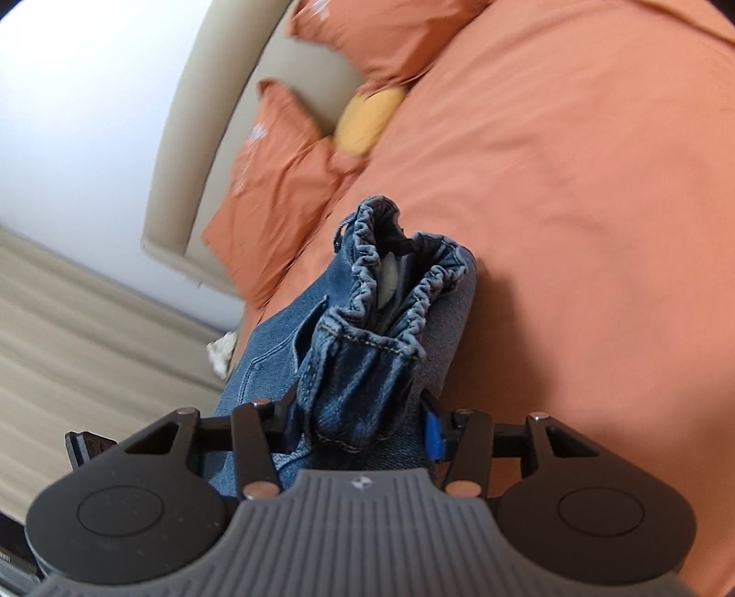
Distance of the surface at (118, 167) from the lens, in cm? about 98.2 cm
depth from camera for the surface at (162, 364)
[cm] about 145.8 cm
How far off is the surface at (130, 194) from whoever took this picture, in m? about 1.081 m
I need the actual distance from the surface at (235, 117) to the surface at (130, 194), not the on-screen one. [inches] about 24.5 in
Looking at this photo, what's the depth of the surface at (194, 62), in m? about 0.716 m
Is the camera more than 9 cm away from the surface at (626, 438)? yes
